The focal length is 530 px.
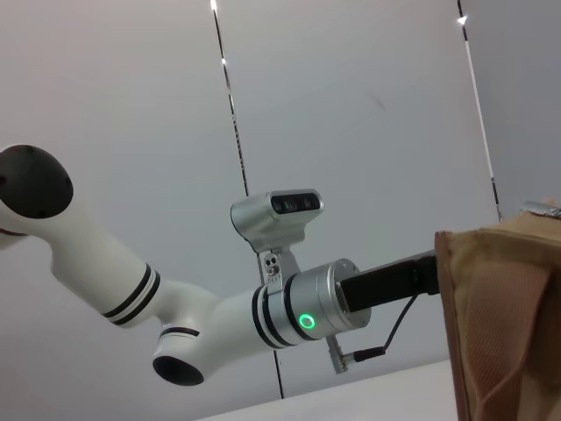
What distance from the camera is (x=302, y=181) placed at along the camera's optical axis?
86.8cm

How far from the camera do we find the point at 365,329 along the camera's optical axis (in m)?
0.879

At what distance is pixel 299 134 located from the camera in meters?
0.870

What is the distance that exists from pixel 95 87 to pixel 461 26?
612mm

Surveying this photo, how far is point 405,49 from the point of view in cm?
89.8

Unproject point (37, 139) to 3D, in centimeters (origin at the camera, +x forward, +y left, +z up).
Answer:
(81.3, 37.8, 11.0)

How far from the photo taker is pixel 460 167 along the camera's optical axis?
0.902m

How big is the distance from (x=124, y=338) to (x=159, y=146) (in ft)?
0.990

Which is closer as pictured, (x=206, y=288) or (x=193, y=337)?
(x=193, y=337)

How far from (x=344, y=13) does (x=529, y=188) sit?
41.2 cm

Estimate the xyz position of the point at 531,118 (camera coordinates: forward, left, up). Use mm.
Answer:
(822, -376, 143)

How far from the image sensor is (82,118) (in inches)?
32.49

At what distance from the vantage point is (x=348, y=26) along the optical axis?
887 mm

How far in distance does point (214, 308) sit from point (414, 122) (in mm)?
533

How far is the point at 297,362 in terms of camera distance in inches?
33.84

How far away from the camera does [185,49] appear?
852 mm

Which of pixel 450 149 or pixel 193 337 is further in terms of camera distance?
pixel 450 149

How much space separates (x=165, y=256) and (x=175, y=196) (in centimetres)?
9.5

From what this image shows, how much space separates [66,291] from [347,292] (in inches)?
21.21

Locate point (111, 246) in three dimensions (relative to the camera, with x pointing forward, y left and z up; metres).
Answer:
(0.495, 0.162, -0.032)

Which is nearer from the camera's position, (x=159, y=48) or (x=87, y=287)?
(x=87, y=287)
